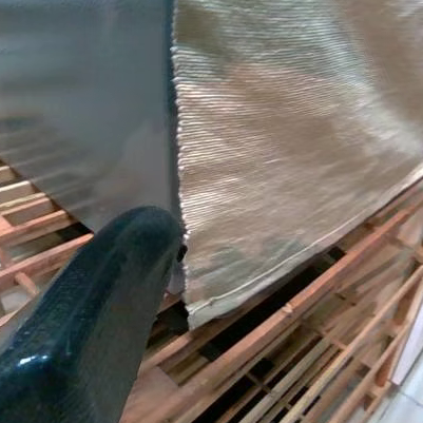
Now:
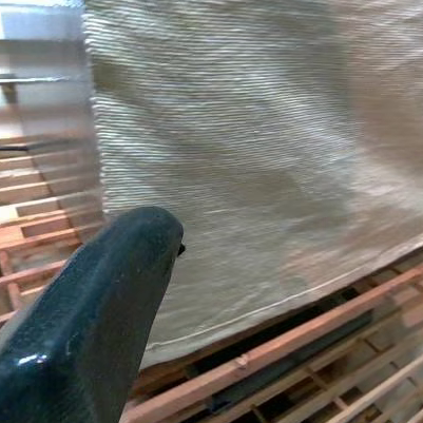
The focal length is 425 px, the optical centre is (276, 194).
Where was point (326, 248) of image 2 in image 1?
[347, 193]
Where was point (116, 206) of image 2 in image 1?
[191, 161]
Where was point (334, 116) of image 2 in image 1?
[363, 63]
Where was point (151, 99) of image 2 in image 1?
[232, 47]
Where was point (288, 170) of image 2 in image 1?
[330, 117]
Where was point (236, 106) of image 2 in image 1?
[300, 53]
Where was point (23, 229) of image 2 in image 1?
[7, 217]
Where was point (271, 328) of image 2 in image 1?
[298, 277]
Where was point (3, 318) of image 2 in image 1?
hidden
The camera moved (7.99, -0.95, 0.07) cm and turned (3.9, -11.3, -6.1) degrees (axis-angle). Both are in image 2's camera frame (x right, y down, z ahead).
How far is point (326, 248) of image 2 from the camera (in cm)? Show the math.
In image 1: (347, 193)
Lens distortion: small
Without the rotation = (347, 193) rotated by (-3.9, 11.3, 6.1) degrees = (436, 235)
Disparity in x = 436 - 326 = 110 px
Pixels from centre = 436 - 276 = 160 px
Depth = (focal length * move right - pixels from centre * move ahead) / disparity = (425 * 7.99 - 160 * 0.07) / 110 = (3395.75 - 11.2) / 110 = 3384.55 / 110 = 30.8 cm
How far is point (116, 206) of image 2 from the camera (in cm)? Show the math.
In image 1: (191, 161)
Lens distortion: small
Without the rotation = (191, 161) rotated by (-3.9, 11.3, 6.1) degrees = (278, 186)
Disparity in x = 278 - 116 = 162 px
Pixels from centre = 278 - 276 = 2 px
Depth = (focal length * move right - pixels from centre * move ahead) / disparity = (425 * 7.99 - 2 * 0.07) / 162 = (3395.75 - 0.14) / 162 = 3395.61 / 162 = 21.0 cm
